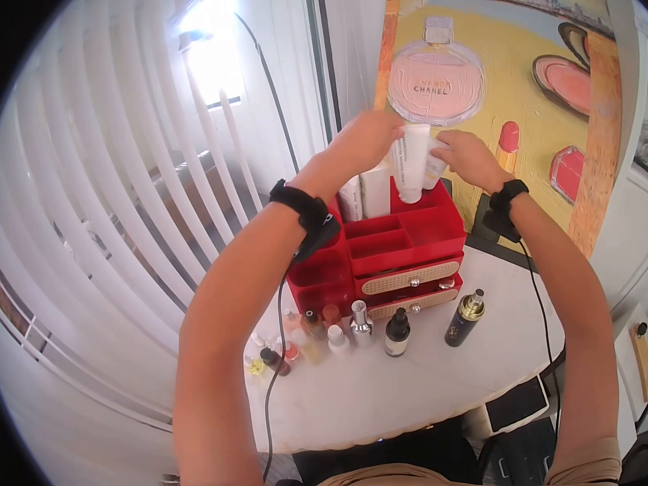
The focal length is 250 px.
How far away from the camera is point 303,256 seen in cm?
29.7

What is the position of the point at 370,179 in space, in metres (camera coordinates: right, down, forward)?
(0.080, -0.114, 0.429)

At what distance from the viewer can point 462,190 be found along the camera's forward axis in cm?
77.0

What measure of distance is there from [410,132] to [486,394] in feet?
1.642

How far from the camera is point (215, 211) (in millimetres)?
717

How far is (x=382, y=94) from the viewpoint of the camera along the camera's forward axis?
0.862 metres

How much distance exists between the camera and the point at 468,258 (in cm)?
56.1

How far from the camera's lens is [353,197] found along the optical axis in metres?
0.442

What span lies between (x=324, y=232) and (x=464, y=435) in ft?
2.375

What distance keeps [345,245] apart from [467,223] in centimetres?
60.7

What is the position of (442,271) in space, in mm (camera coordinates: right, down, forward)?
(227, 54, 436)

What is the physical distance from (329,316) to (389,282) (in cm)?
12.6

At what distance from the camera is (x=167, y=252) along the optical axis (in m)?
0.697

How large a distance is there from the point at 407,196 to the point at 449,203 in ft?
0.291

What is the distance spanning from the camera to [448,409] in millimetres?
346

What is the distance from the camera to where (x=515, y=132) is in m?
0.592

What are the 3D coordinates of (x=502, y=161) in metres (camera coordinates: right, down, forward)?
(0.592, -0.289, 0.651)
